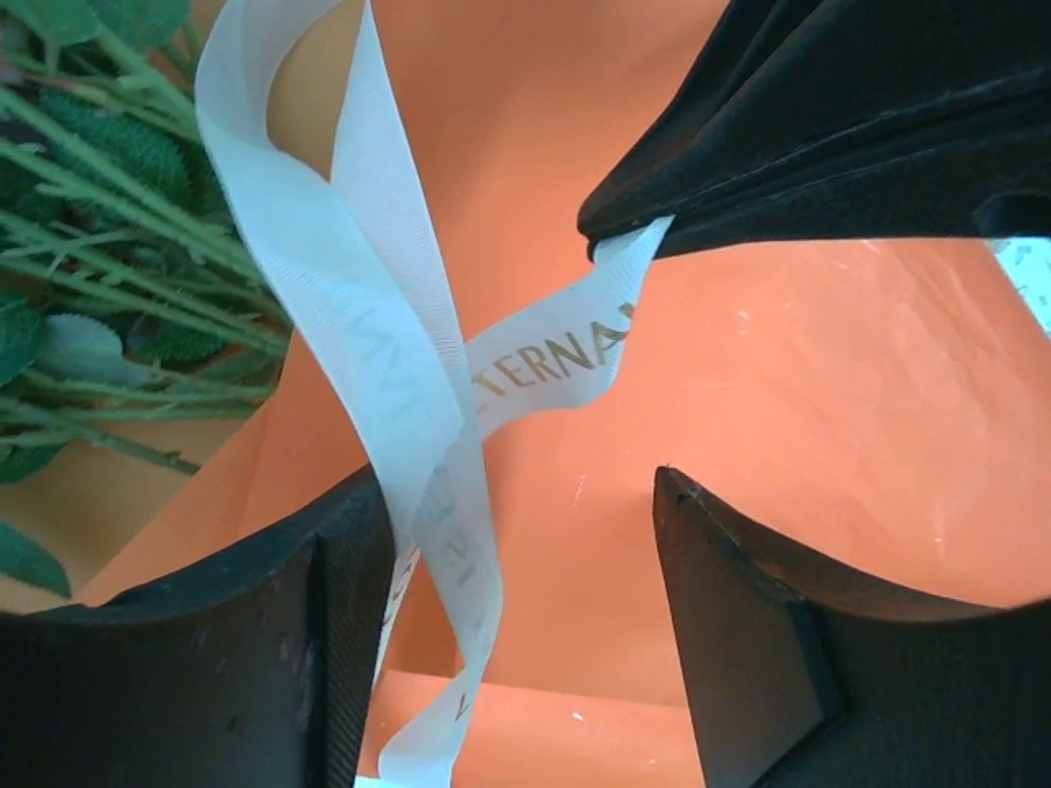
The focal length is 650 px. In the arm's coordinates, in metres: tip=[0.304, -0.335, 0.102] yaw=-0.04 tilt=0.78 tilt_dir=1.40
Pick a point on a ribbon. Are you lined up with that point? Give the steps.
Ribbon: pixel (339, 232)
Spot straight below the gripper: (507, 443)
Error right in the picture ≈ -0.040 m
Error up in the picture ≈ 0.053 m
Picture right, in the arm's axes = (cos(yaw), sin(yaw)) = (cos(-0.04), sin(-0.04)) = (0.999, -0.040)
Picture up, in the arm's axes = (-sin(yaw), cos(yaw)) = (0.040, 0.999)
Move = error right * picture right + error up * picture up = -0.040 * (0.999, -0.040) + 0.053 * (0.040, 0.999) = (-0.038, 0.055) m
Goal = tip + move = (0.304, -0.335) + (-0.038, 0.055) = (0.266, -0.280) m
Length of the move = sqrt((-0.038)^2 + 0.055^2) = 0.067 m
Lined up (within 0.02 m)? 0.067 >= 0.02, so no
